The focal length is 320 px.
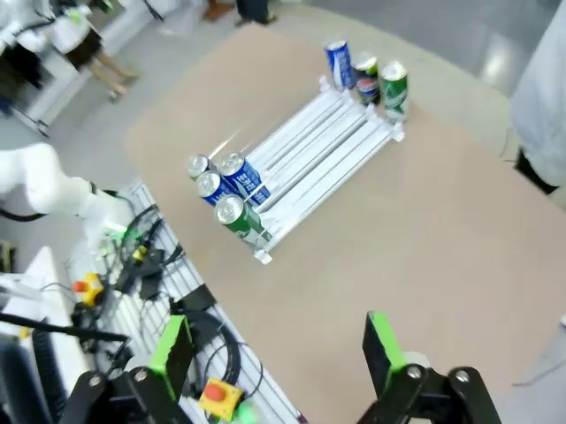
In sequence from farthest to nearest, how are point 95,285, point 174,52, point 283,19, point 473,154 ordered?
point 174,52
point 283,19
point 95,285
point 473,154

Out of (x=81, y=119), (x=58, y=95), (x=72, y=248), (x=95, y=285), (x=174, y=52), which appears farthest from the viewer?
(x=58, y=95)

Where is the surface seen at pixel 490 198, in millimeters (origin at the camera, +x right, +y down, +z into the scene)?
(379, -40, 506)

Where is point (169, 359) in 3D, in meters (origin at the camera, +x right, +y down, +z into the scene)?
(-0.041, 0.050, 0.104)

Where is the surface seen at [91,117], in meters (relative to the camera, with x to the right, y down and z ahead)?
(-2.071, -1.111, 2.927)

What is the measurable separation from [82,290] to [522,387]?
1.760 m

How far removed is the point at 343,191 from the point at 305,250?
0.444 ft

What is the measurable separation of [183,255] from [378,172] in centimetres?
55.6

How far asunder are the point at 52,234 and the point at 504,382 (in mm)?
3157

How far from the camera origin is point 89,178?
246.2 cm

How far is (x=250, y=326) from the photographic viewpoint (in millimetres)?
570

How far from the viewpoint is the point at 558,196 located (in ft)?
3.962

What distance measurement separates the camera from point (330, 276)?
558 millimetres

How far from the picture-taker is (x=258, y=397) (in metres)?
0.647

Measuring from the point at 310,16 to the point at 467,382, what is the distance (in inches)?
110.40

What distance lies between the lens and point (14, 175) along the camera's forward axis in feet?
1.869

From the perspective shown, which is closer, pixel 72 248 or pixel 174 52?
pixel 72 248

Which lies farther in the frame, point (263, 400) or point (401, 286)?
point (263, 400)

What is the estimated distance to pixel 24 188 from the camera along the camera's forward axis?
119.02 inches

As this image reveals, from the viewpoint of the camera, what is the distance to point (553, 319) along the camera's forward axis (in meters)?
0.389

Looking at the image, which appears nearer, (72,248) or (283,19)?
(72,248)

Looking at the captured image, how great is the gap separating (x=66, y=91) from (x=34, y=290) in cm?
371.4

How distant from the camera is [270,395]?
0.641m
